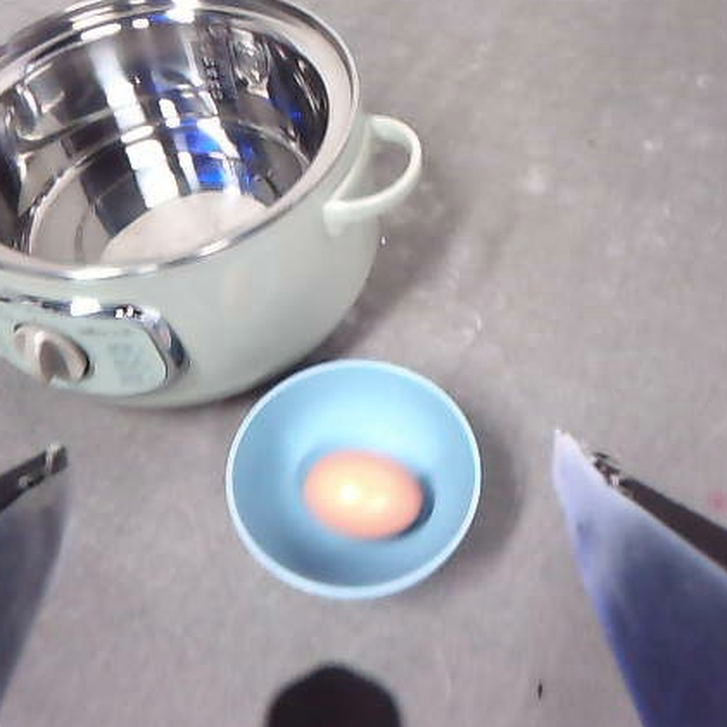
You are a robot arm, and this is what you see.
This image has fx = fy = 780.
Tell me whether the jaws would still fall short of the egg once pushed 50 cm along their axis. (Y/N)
N
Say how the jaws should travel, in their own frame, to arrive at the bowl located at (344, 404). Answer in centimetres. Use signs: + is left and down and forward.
[-1.3, 12.0, 25.2]
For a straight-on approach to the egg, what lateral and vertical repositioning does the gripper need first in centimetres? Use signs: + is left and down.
[-2.1, 14.4]
